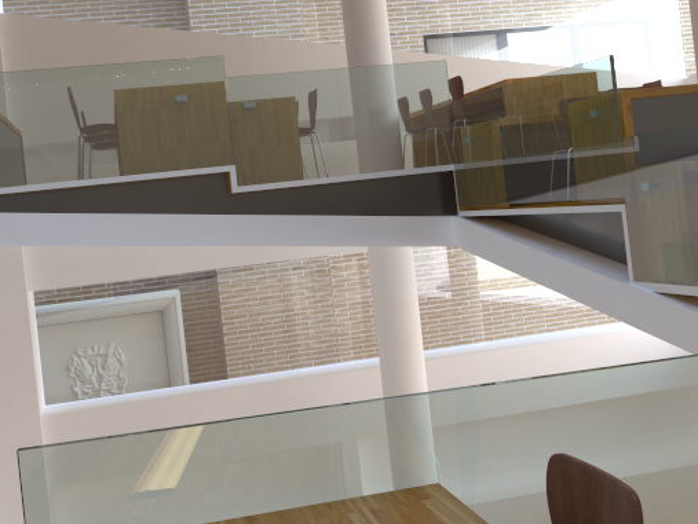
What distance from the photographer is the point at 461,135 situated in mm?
8635

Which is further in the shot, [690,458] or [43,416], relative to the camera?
[43,416]

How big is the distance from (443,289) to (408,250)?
91.1 inches

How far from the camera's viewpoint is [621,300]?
21.4ft

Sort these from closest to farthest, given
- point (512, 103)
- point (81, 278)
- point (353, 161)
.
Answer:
1. point (512, 103)
2. point (353, 161)
3. point (81, 278)

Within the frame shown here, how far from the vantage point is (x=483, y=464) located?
2412 millimetres

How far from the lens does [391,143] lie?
28.8 feet

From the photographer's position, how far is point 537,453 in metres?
2.42

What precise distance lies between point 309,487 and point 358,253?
36.7ft

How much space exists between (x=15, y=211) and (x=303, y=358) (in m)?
5.41

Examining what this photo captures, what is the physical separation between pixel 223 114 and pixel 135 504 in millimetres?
6398

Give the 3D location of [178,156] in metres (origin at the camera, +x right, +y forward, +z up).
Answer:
(-1.17, 8.51, 0.74)

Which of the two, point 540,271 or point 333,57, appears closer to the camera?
point 540,271

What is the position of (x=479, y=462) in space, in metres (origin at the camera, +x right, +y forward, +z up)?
(0.26, 2.41, -0.39)

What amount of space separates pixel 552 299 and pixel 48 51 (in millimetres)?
6151

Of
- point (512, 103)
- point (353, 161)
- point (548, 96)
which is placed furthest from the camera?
point (353, 161)

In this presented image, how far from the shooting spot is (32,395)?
12631 mm

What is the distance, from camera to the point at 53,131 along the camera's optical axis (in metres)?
8.35

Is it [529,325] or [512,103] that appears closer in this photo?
[512,103]

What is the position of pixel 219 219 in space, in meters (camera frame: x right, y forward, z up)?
(-0.90, 8.60, 0.30)

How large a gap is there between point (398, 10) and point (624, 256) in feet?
23.6

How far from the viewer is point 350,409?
7.81ft

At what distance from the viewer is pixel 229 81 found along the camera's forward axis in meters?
8.56
